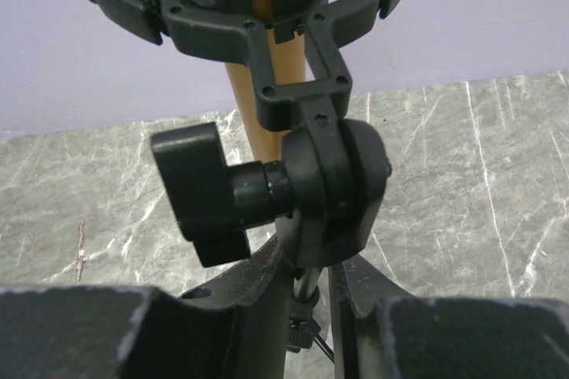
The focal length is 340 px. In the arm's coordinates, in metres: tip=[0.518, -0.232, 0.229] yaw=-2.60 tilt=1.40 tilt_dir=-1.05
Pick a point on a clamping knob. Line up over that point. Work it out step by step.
Clamping knob: pixel (199, 193)
Where the gripper would land: (292, 313)
Error right in the picture ≈ -0.026 m
Error up in the picture ≈ -0.030 m, ignoring height (the point only appears above the landing spot because of the viewpoint)
Picture right, in the arm's axes = (cos(yaw), sin(yaw)) = (cos(-2.60), sin(-2.60)) = (-0.857, -0.516)
Picture up, in the arm's axes = (-sin(yaw), cos(yaw)) = (0.516, -0.857)
Move = error right × picture right + error up × picture up = -0.026 × (-0.857, -0.516) + (-0.030) × (0.516, -0.857) = (0.007, 0.039) m
New position = tip + move = (0.518, -0.232) + (0.007, 0.039) = (0.525, -0.193) m
Length of the move = √(0.007² + 0.039²) = 0.040 m
Lined up before moving (within 0.02 m)? 0.040 ≥ 0.02, so no
